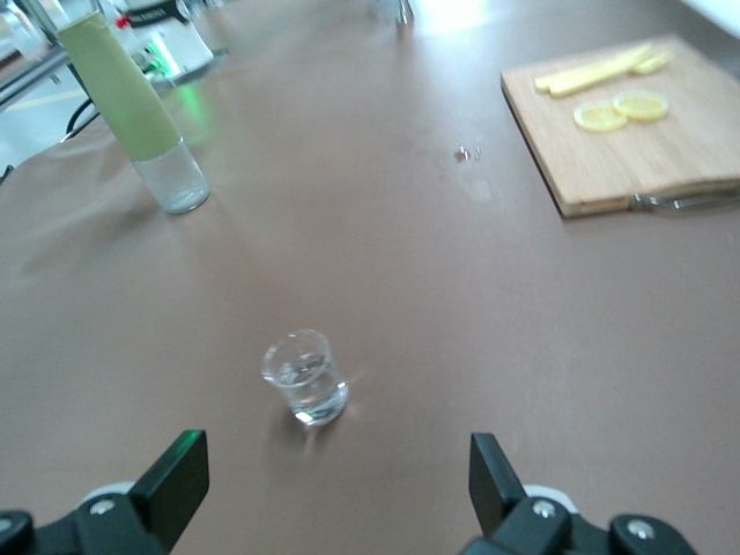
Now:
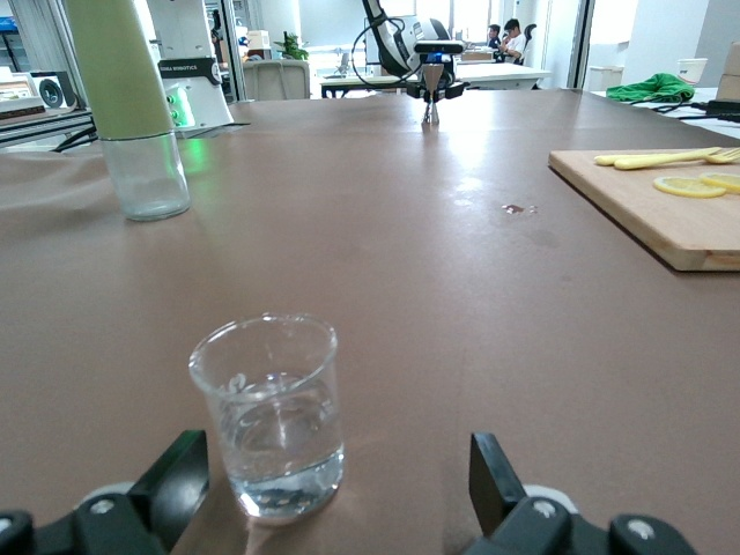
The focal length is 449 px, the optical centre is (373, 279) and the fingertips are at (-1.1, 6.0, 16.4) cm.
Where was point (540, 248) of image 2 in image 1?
[478, 200]
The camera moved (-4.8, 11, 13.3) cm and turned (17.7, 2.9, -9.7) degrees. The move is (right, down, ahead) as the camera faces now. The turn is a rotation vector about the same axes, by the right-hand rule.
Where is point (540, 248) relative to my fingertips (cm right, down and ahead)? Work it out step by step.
In image 1: (478, 200)
Lens distortion: small
Corrected for the turn = (478, 200) rotated by (-17.7, -2.9, 9.7) degrees = (454, 356)
Disparity in y = 356 - 248 = 108 px
Pixels from centre = 356 - 279 = 77 px
Depth = (focal length * move down - pixels from centre * move ahead) / disparity = (449 * 11 - 77 * 13.3) / 108 = (4939 - 1024.1) / 108 = 3914.9 / 108 = 36.2 cm
Right of the camera = (x - centre x) * depth / focal length = (540 - 373) * 36.2 / 449 = 13.5 cm
Down from the camera = (y - centre y) * depth / focal length = (248 - 279) * 36.2 / 449 = -2.5 cm
Offset = (right, down, depth) - fingertips = (13.5, -2.5, 36.2) - (-1.1, 6.0, 16.4) = (14.6, -8.5, 19.8) cm
Would closing now pinch that exact spot? no
